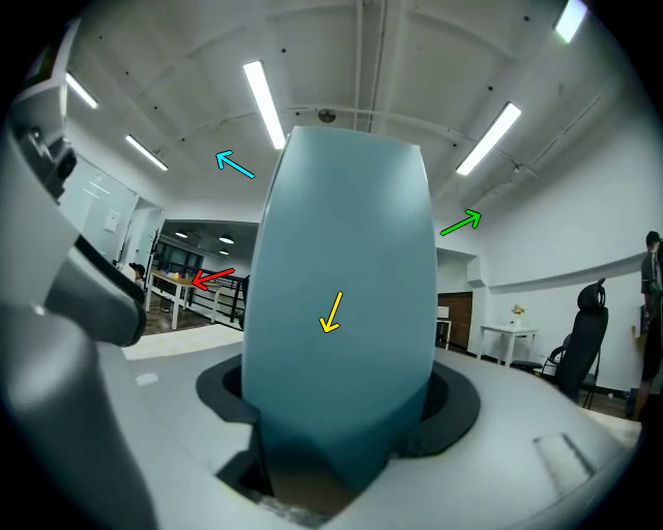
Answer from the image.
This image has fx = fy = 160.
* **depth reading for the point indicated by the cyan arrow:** 274 centimetres
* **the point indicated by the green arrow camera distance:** 264 centimetres
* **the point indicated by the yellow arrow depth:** 4 centimetres
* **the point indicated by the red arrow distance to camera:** 201 centimetres
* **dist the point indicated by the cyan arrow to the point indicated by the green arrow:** 605 centimetres
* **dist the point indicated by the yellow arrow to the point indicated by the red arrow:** 300 centimetres
